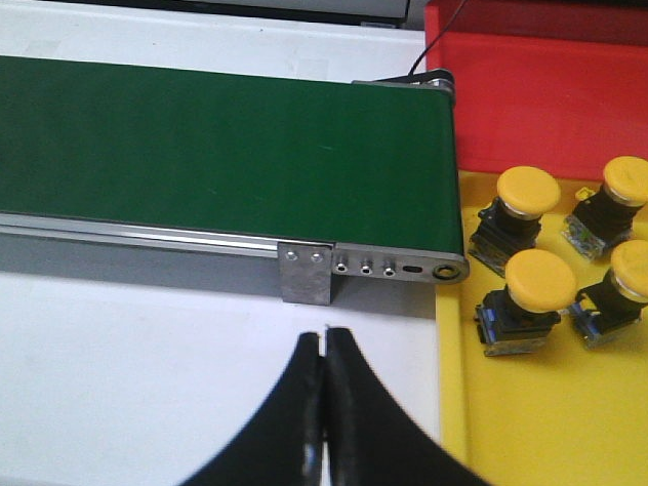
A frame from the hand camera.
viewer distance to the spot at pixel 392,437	7.2 centimeters
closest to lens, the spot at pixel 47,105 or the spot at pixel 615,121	the spot at pixel 47,105
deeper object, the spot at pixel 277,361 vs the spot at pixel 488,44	the spot at pixel 488,44
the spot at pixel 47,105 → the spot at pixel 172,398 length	22.5 centimeters
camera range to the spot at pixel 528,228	32.8 centimeters
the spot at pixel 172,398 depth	31.6 centimeters
